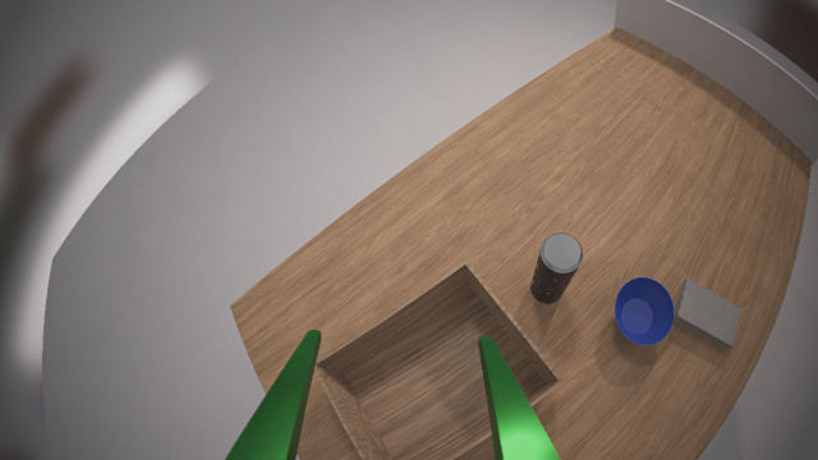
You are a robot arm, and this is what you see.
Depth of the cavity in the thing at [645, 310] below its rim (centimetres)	3.2 cm
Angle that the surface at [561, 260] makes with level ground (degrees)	0°
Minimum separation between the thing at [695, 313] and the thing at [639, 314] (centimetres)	2.0 cm
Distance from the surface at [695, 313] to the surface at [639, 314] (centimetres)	10.0 cm
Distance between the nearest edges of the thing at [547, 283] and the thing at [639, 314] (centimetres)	7.6 cm
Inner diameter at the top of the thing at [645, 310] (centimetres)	10.0 cm
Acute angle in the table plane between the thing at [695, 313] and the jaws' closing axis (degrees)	35°
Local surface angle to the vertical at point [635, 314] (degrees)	90°
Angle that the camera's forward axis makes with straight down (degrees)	33°
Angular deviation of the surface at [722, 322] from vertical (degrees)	90°
